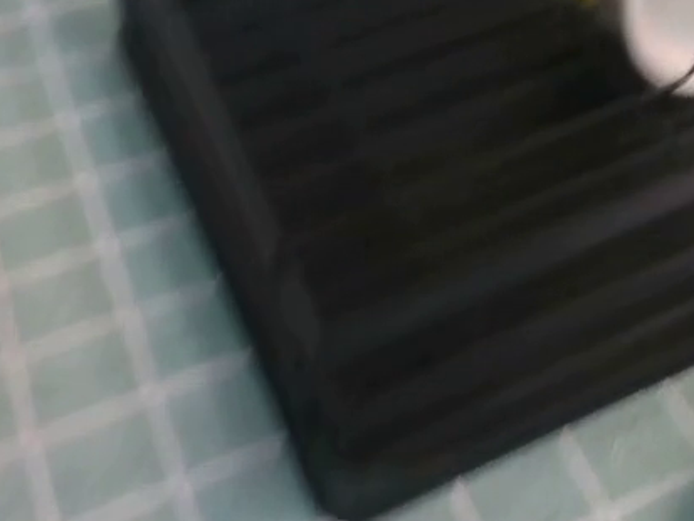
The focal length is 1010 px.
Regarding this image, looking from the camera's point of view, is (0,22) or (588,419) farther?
(0,22)

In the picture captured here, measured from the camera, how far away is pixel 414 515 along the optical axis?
0.390 m

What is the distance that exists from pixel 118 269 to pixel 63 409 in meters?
0.071

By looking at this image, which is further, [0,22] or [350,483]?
[0,22]

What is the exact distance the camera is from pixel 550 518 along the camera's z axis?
0.386 m

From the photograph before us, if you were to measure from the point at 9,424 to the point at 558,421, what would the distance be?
223mm

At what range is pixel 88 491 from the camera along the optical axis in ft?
1.329

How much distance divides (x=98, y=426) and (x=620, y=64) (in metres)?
0.304

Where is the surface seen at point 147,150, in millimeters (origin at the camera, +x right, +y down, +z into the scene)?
(-98, -54, 509)

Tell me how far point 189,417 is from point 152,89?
0.592 ft

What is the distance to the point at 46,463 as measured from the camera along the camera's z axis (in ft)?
1.358

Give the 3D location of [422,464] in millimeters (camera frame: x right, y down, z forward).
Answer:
(29, 79, 389)

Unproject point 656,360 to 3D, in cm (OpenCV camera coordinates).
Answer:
(12.9, 4.2, 42.0)

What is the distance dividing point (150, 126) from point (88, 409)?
157 mm

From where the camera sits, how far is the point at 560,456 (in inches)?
15.80

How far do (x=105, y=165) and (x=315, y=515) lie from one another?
21.0 centimetres

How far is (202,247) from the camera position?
47.2cm

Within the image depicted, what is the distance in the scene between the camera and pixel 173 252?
471 mm

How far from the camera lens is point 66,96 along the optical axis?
53.3 cm

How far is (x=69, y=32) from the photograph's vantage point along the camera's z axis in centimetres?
56.2

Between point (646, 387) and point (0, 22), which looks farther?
point (0, 22)
